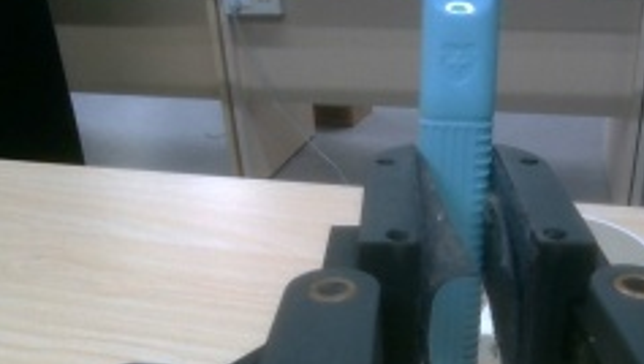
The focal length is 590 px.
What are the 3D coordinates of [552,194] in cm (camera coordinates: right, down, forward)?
(3.4, 0.2, 8.3)

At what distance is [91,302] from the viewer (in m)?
0.407

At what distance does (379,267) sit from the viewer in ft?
0.245

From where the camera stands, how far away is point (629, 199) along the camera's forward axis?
1.511 metres

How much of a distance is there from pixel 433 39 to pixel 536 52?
4.613ft

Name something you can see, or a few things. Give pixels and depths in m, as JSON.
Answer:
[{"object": "blue toothbrush", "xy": [463, 101], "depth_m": 0.088}]

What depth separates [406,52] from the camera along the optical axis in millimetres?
1499

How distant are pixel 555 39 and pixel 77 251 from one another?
47.59 inches

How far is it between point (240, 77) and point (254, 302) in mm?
1411

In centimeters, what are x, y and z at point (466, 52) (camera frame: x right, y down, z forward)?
(2.2, -1.9, 8.6)

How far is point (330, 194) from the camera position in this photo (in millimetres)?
509

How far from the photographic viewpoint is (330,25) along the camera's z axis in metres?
1.554

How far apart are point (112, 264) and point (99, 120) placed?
2.383 meters

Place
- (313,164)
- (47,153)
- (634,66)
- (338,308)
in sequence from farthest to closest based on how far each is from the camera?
(313,164), (47,153), (634,66), (338,308)

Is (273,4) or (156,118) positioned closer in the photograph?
(273,4)

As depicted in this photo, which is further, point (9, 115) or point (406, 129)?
point (406, 129)

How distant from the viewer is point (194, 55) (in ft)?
5.706

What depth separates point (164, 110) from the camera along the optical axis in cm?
270.8
